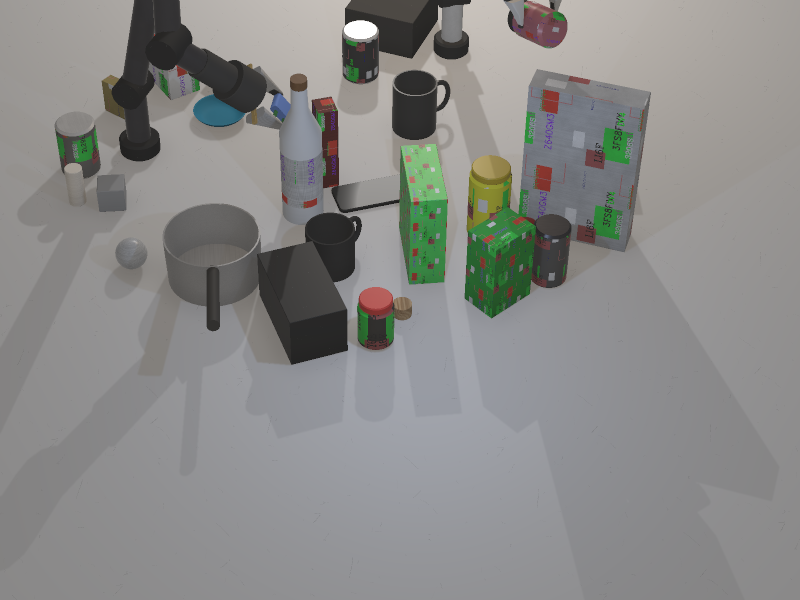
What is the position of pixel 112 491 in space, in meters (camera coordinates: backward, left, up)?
(-2.589, 0.447, -0.298)

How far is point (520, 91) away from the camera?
3370 millimetres

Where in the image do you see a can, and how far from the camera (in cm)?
(551,250), 287.6 cm

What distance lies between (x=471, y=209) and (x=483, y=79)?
50.3 centimetres

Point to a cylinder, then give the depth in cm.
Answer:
(402,308), 286.3 cm

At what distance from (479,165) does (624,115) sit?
0.931 ft

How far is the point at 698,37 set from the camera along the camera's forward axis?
11.545 ft

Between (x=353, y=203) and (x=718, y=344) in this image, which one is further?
(x=353, y=203)

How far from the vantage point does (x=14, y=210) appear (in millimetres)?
3079

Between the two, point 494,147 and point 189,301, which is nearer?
point 189,301

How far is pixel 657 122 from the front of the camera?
10.826 ft

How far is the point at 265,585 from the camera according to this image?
2.461m

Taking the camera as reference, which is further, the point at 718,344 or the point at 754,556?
the point at 718,344

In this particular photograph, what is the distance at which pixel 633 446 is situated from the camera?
2671mm

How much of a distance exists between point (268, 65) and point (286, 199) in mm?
498

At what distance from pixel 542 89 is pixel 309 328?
0.571 metres

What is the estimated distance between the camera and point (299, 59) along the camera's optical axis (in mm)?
3442

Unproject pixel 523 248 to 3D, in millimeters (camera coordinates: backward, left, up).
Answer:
(-2832, -210, 88)

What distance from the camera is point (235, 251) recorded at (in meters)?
2.997
